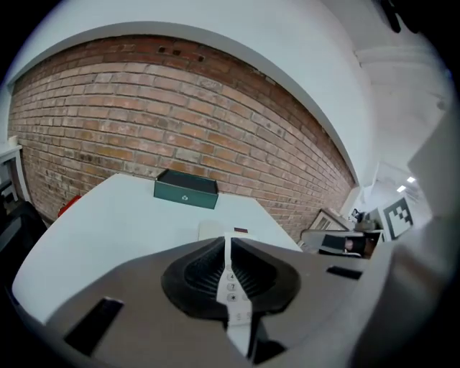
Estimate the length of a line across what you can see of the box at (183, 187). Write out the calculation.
True size ≈ 23.8 cm
Opposite edges: (155, 181), (218, 195)
Apparent size = √((218 − 155)² + (195 − 181)²) = 65 px
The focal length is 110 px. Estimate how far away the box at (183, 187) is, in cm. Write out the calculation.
Distance = focal length × true size / apparent size = 110 × 23.8 / 65 = 40.3 cm
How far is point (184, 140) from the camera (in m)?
0.454
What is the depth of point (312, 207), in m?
1.076
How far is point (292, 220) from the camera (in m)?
1.019
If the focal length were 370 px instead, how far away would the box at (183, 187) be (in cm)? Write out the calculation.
Distance = focal length × true size / apparent size = 370 × 23.8 / 65 = 135.5 cm
